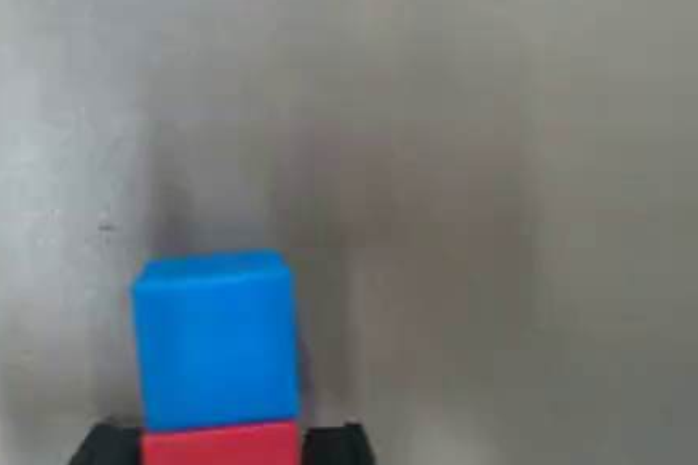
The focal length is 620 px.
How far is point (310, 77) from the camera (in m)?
0.164
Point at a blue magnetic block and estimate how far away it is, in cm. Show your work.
Position in the image: (216, 315)
Opposite edges: (138, 347), (294, 334)
Span in the image = sqrt((294 - 138)**2 + (347 - 334)**2) = 157 px
Physical span ~ 3.4 cm
Distance from the camera = focal length * physical span / span in the image = 620 * 3.4 / 157 = 13.4 cm
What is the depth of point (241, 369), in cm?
13.5
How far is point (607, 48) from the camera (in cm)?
17.0
